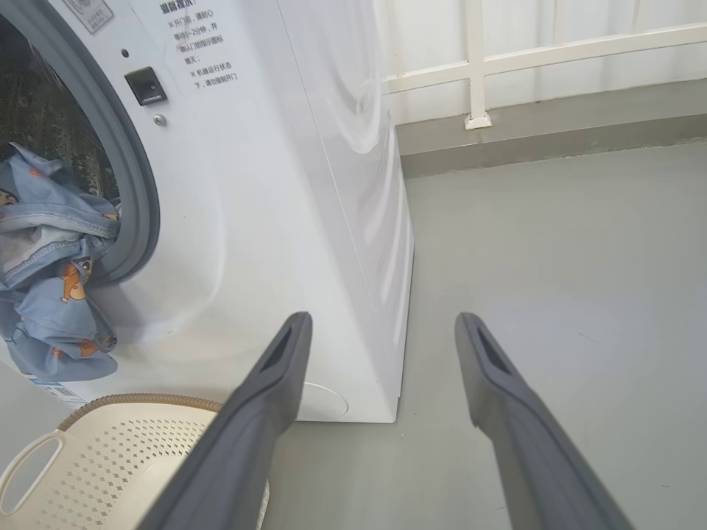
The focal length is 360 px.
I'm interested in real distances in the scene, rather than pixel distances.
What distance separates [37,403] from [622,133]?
4.362 ft

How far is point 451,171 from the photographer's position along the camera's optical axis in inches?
34.82

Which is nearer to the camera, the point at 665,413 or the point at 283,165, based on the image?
the point at 283,165

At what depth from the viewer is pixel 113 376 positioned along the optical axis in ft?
1.57

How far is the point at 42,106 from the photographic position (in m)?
0.51

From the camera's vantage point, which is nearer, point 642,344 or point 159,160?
point 159,160

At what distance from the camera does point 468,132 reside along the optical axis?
0.87m

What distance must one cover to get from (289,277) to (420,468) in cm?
28.2

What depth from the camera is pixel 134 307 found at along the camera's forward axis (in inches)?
15.53

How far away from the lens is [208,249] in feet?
1.02

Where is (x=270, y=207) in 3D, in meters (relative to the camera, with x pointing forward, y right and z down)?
(0.256, -0.058, -0.041)

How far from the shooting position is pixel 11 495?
39.6 centimetres

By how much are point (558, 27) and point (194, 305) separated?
0.94m

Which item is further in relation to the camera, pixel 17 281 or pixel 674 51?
pixel 674 51

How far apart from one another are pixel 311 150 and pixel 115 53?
133 millimetres

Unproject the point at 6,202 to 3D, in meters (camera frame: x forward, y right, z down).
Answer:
(0.320, -0.308, -0.056)

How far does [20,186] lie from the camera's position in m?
0.32

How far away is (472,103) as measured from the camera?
86.3 centimetres

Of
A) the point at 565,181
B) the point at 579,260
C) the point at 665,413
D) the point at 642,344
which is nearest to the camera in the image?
the point at 665,413

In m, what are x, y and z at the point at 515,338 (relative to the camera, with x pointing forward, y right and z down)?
(0.502, 0.233, 0.107)

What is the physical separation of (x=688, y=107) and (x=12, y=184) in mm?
1159

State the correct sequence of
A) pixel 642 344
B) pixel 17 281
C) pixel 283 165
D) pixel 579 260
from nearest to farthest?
pixel 283 165 → pixel 17 281 → pixel 642 344 → pixel 579 260

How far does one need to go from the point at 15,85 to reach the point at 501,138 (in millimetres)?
878
